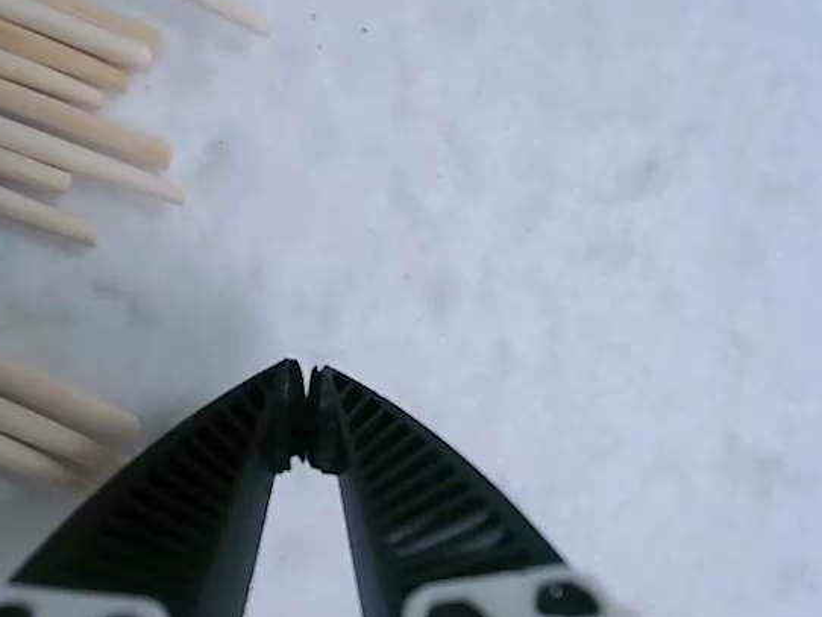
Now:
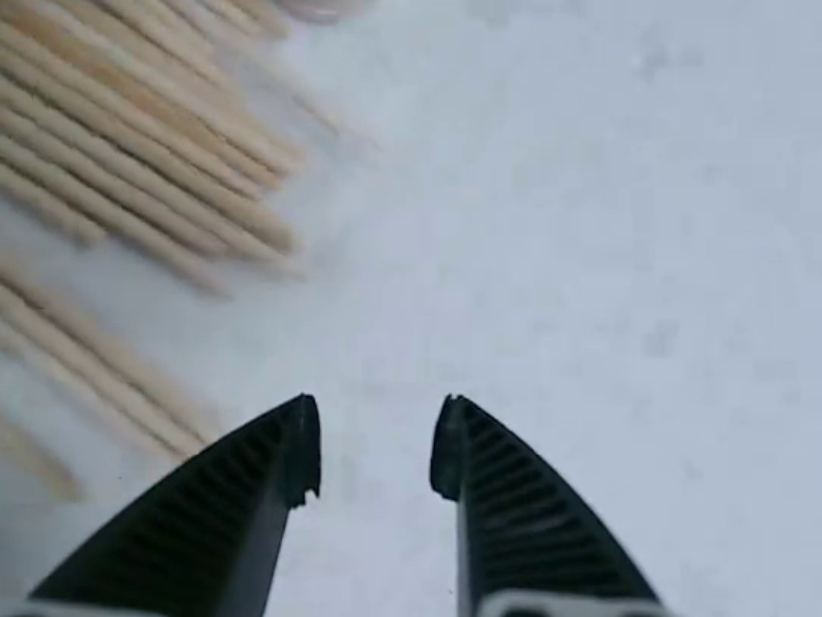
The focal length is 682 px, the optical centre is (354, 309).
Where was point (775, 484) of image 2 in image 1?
out of view
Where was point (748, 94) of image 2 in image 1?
out of view
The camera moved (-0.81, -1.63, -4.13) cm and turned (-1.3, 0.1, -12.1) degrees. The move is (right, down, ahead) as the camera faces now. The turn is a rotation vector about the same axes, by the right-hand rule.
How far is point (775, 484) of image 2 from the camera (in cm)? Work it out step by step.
Same point in image 1: out of view, so can't triangulate
Depth ≈ 22.7 cm
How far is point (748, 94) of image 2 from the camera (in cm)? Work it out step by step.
Same point in image 1: out of view, so can't triangulate
Depth ≈ 23.5 cm
